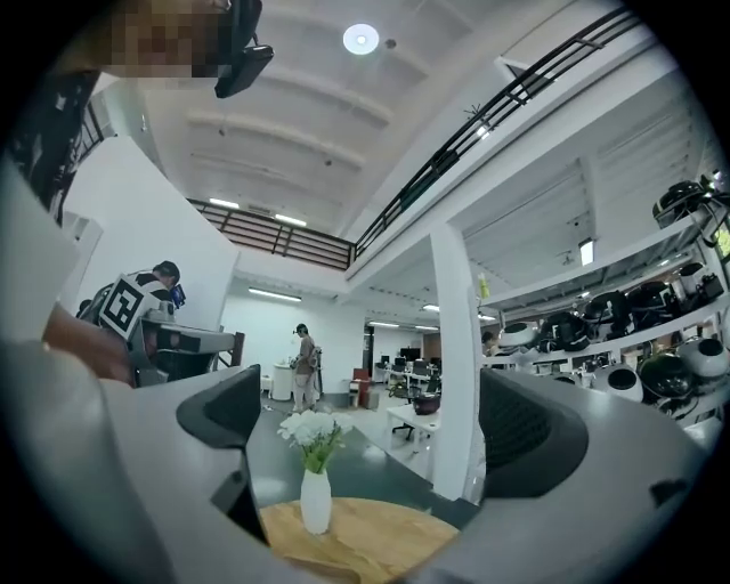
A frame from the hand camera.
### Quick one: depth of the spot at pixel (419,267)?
282.1 centimeters

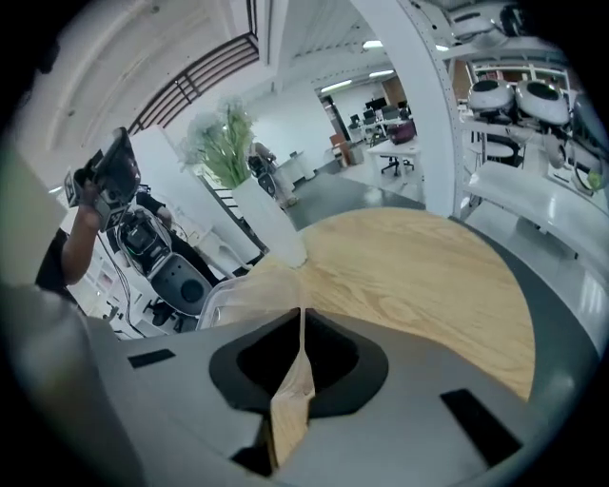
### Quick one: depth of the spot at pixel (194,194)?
123.9 centimeters

